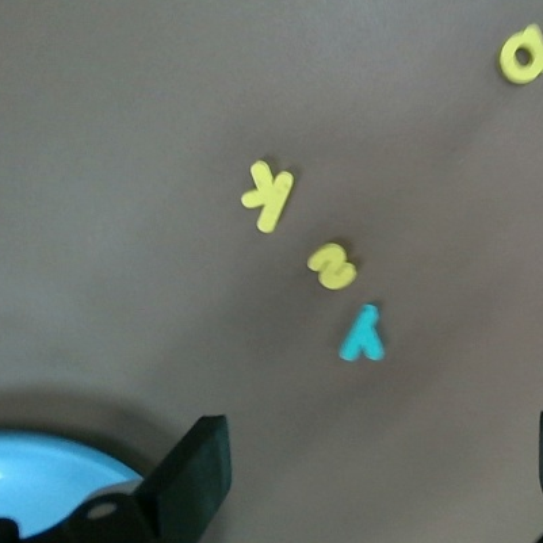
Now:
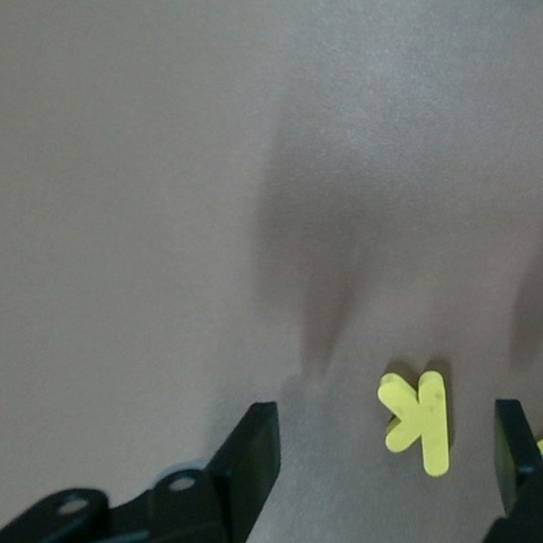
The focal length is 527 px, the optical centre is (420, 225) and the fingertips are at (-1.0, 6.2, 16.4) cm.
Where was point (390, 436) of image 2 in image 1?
[246, 196]
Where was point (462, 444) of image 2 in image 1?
[286, 224]
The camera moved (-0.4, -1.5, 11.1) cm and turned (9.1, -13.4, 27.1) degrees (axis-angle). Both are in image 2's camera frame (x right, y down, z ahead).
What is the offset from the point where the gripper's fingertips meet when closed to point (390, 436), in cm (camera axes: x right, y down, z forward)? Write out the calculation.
In image 1: (246, 196)
Lens distortion: small
With the camera's turn undone = (246, 196) rotated by (-9.1, 13.4, -27.1) degrees = (394, 329)
Parallax in y = 329 - 436 = -107 px
Pixels from centre = 329 - 225 = 104 px
Depth = (focal length × move down - pixels from centre × move ahead) / parallax = (527 × (-1.5) - 104 × 11.1) / (-107) = (-790.5 - 1154.4) / (-107) = -1944.9 / (-107) = 18.2 cm
Right of the camera = (x - centre x) × depth / focal length = (390 - 420) × 18.2 / 527 = -1.0 cm
Down from the camera = (y - centre y) × depth / focal length = (436 - 225) × 18.2 / 527 = 7.3 cm
Offset = (right, down, depth) - fingertips = (-1.0, 7.3, 18.2) - (-1.0, 6.2, 16.4) = (0.0, 1.1, 1.8) cm
Would the fingertips close on that exact spot? no
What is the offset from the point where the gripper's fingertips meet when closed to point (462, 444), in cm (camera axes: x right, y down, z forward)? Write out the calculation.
In image 1: (286, 224)
Lens distortion: small
With the camera's turn undone = (286, 224) rotated by (-9.1, 13.4, -27.1) degrees = (440, 337)
Parallax in y = 337 - 444 = -107 px
Pixels from centre = 337 - 225 = 112 px
Depth = (focal length × move down - pixels from centre × move ahead) / parallax = (527 × (-1.5) - 112 × 11.1) / (-107) = (-790.5 - 1243.2) / (-107) = -2033.7 / (-107) = 19.0 cm
Right of the camera = (x - centre x) × depth / focal length = (462 - 420) × 19.0 / 527 = 1.5 cm
Down from the camera = (y - centre y) × depth / focal length = (444 - 225) × 19.0 / 527 = 7.9 cm
Offset = (right, down, depth) - fingertips = (1.5, 7.9, 19.0) - (-1.0, 6.2, 16.4) = (2.5, 1.7, 2.6) cm
Would the fingertips close on that exact spot? no
